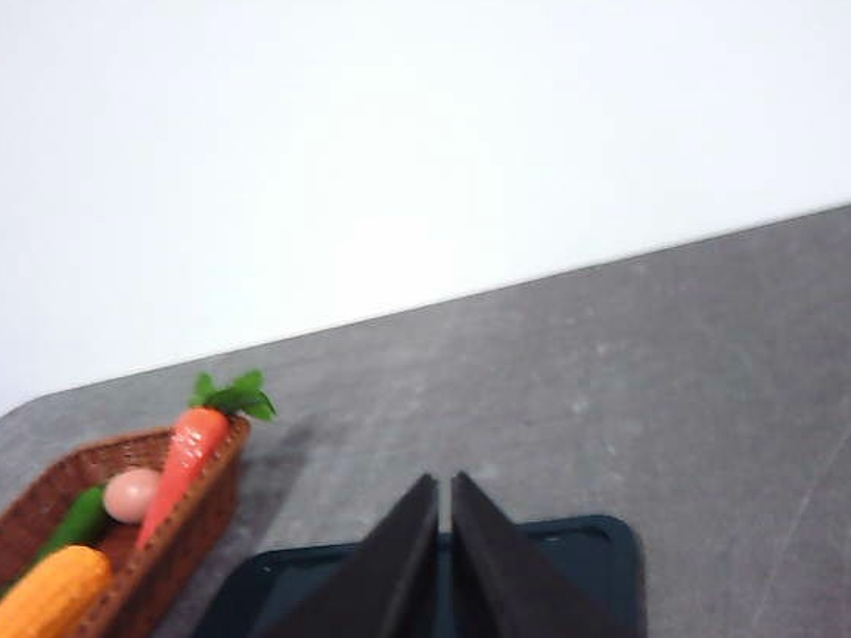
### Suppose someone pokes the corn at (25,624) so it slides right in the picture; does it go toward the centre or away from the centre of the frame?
toward the centre

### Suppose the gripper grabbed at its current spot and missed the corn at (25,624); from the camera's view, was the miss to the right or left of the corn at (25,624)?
right

